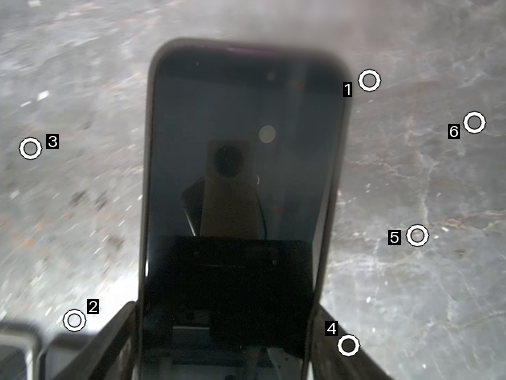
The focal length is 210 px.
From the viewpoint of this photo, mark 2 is 15.0 cm away.
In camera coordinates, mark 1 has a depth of 16.1 cm.
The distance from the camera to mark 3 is 14.7 cm.
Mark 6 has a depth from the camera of 16.5 cm.
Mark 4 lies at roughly 7.0 cm from the camera.
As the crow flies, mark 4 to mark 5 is 12.6 cm.
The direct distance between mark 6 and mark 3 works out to 32.4 cm.
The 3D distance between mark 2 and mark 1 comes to 27.8 cm.
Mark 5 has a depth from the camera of 16.4 cm.
